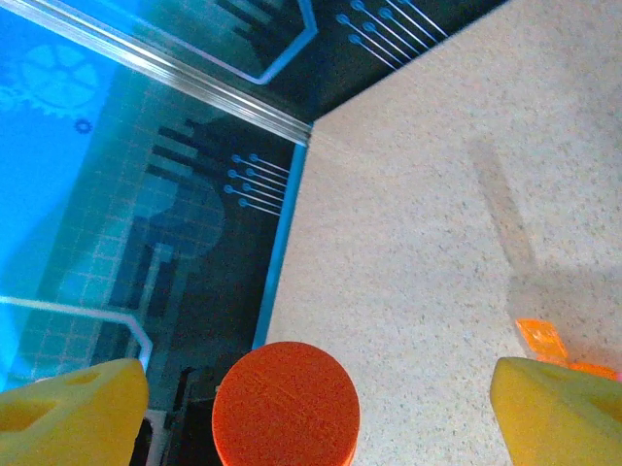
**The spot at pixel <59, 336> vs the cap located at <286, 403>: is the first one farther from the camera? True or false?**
True.

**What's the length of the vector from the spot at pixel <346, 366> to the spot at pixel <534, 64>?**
Somewhere around 0.441 m.

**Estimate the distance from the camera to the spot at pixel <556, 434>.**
Maybe 0.071 m.

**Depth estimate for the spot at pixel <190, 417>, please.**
Around 0.206 m.

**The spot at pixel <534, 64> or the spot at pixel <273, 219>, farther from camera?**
The spot at pixel <273, 219> sits farther back.

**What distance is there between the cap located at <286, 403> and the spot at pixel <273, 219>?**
~0.778 m

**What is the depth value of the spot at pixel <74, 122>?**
0.698 m or so.

